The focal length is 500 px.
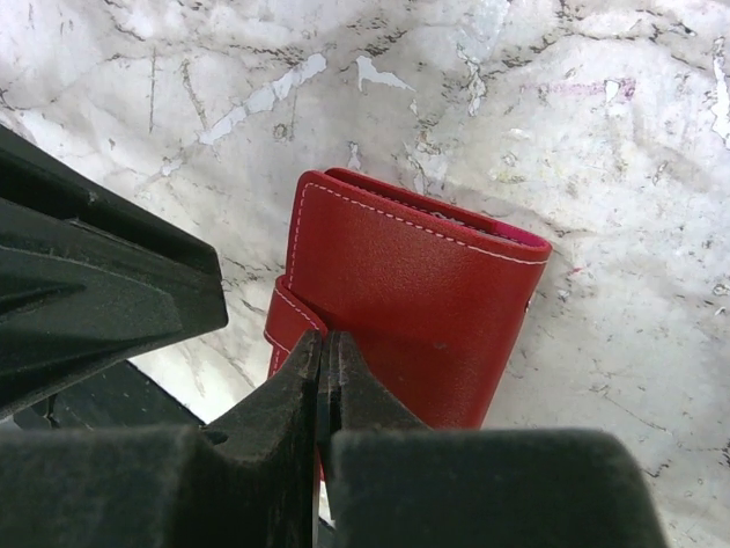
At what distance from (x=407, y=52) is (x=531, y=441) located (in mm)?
132

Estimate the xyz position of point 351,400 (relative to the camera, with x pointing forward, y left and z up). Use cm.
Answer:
(9.1, 0.3, -2.3)

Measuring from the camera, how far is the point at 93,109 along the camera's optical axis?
0.22m

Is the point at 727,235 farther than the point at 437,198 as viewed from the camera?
No

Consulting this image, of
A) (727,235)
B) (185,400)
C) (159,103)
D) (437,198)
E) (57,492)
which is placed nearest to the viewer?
(57,492)

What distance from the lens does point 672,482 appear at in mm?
139

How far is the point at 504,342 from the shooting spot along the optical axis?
13.6cm

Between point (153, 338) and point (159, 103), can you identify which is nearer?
point (153, 338)

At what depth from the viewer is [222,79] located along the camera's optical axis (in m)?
0.18

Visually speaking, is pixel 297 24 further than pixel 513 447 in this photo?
Yes

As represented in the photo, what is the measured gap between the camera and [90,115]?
21.8 cm

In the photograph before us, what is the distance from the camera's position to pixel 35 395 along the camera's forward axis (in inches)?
4.47

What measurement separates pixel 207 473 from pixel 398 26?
0.14 meters

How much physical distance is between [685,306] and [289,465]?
11.0 centimetres

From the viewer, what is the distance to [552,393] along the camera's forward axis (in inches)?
5.88

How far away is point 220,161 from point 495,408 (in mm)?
132

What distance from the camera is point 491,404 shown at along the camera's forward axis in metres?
0.16

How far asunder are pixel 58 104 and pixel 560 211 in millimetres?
224

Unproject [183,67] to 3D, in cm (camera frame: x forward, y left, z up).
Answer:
(18.5, 6.8, 7.7)

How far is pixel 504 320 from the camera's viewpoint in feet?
0.43

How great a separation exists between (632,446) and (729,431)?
0.077 feet

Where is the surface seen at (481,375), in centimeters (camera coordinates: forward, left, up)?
(13.9, -3.2, -2.8)

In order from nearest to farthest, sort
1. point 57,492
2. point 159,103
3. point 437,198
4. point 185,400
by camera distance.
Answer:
point 57,492 → point 437,198 → point 159,103 → point 185,400
